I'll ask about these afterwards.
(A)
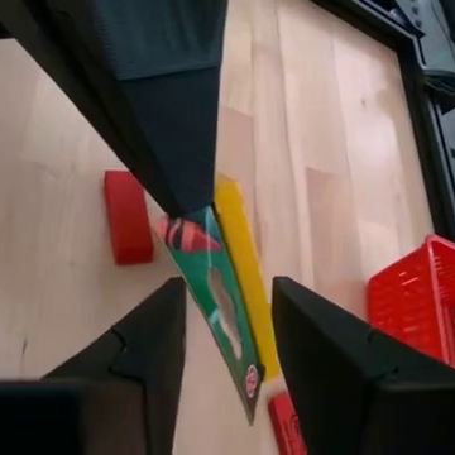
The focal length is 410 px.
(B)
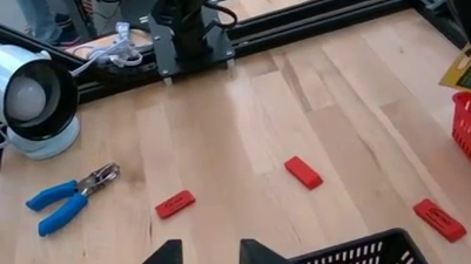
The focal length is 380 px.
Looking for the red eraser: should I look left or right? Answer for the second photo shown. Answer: right
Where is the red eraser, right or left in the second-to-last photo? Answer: left
